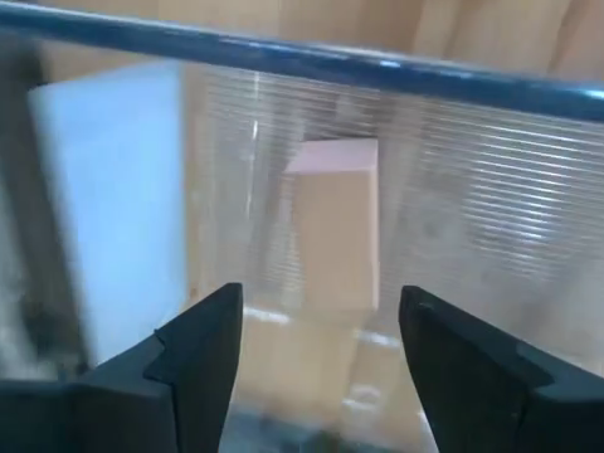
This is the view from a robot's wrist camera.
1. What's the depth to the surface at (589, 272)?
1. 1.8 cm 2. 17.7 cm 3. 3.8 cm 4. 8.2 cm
2
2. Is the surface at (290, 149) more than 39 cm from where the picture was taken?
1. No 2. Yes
1
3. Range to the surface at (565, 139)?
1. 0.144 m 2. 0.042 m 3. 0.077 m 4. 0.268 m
1
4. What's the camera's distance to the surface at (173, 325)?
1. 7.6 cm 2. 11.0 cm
1
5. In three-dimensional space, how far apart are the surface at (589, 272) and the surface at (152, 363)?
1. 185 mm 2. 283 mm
1
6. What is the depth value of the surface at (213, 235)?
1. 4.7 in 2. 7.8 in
2
